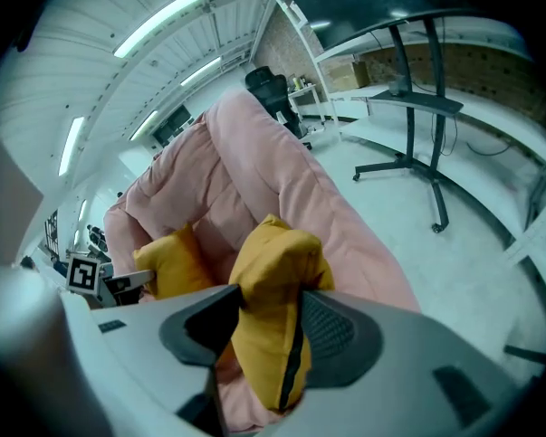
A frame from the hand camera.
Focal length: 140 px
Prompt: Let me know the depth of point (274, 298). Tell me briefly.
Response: Roughly 100 millimetres.

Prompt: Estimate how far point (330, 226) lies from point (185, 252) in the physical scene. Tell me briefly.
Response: About 323 millimetres.

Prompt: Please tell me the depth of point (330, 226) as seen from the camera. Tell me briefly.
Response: 171 millimetres.

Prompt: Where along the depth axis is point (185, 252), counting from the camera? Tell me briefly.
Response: Roughly 294 millimetres from the viewpoint.

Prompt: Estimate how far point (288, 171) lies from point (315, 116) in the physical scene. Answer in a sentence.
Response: I'd say 3333 millimetres.

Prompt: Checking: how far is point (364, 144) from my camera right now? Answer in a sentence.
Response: It's about 1241 millimetres away.

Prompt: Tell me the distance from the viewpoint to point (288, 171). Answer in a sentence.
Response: Its depth is about 203 millimetres.

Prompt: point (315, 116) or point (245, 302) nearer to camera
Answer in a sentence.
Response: That would be point (245, 302).

